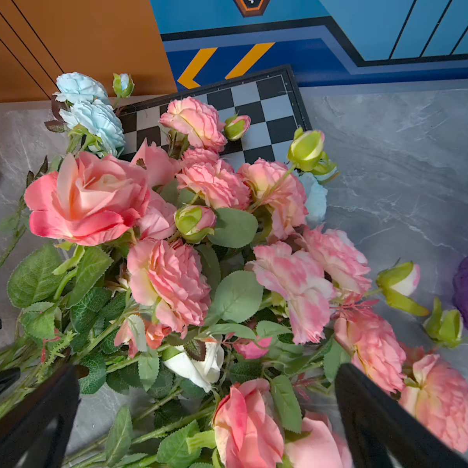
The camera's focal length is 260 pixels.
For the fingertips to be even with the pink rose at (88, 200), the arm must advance 0.07 m.
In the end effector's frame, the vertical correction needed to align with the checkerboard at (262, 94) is 0.08 m up.
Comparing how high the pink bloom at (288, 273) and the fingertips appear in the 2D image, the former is higher.
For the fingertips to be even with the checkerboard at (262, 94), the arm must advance 0.34 m.
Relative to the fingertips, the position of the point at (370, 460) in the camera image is lower.
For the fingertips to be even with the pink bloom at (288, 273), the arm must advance 0.09 m.
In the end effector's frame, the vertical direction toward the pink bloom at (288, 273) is down.
